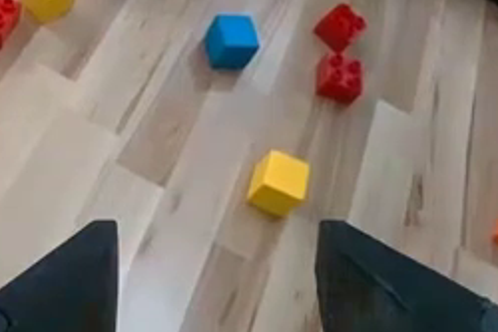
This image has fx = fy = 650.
width of the yellow cube seen at [277, 181] in scene: 3.6cm.
closer to viewer the red block seen at [341, 26] vs the yellow cube seen at [277, 181]: The yellow cube.
the blue cube seen at [230, 36] aperture needed: 4.0cm.
